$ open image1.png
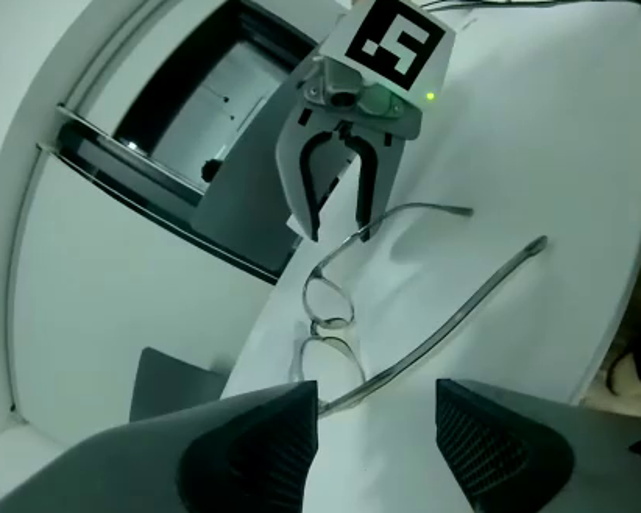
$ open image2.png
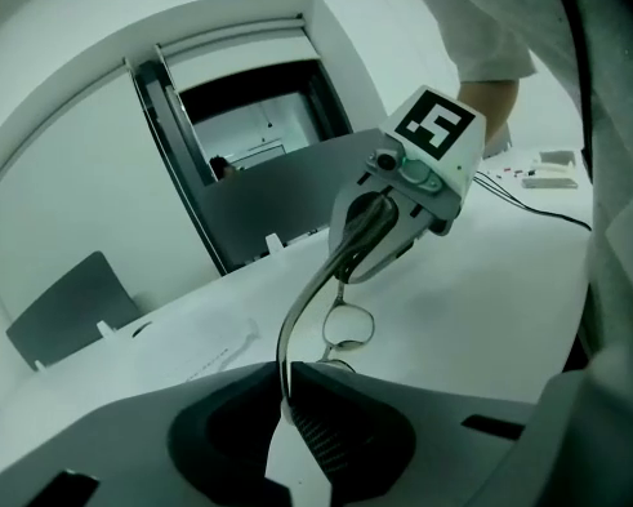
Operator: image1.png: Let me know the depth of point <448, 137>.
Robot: 24.1 cm
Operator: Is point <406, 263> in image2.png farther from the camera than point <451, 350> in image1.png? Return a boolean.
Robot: true
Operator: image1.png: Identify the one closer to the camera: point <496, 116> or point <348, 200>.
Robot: point <496, 116>
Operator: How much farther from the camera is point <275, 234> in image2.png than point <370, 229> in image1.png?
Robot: 35.1 cm
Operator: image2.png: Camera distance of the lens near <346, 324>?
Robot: 22.5 cm
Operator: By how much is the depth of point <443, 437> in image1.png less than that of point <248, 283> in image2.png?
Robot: 36.0 cm
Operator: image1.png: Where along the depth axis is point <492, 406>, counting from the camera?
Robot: 5.1 cm
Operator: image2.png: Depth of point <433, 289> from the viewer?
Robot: 23.1 cm
